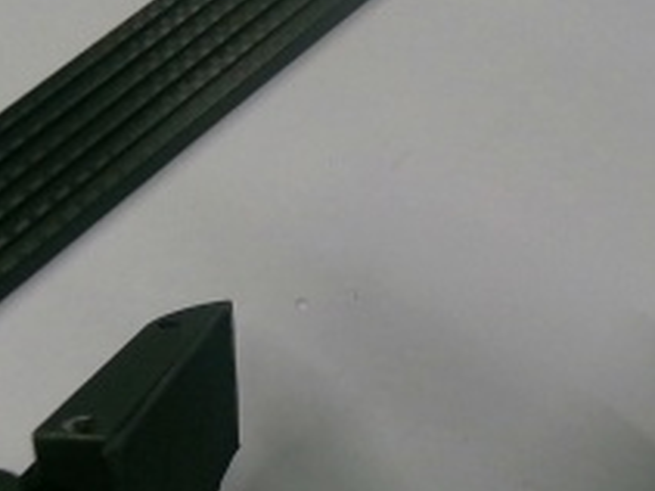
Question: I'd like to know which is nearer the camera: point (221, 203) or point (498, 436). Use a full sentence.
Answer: Between point (221, 203) and point (498, 436), the one closer to the camera is point (498, 436).

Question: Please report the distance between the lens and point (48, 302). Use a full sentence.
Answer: As far as I can tell, point (48, 302) is 0.132 m from the camera.

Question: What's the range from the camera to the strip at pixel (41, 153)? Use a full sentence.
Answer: The camera sees the strip at pixel (41, 153) at a depth of 0.148 m.

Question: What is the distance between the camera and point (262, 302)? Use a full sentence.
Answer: The camera is separated from point (262, 302) by 0.127 m.

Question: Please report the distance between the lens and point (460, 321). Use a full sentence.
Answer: Seen from the camera, point (460, 321) lies at a depth of 0.121 m.

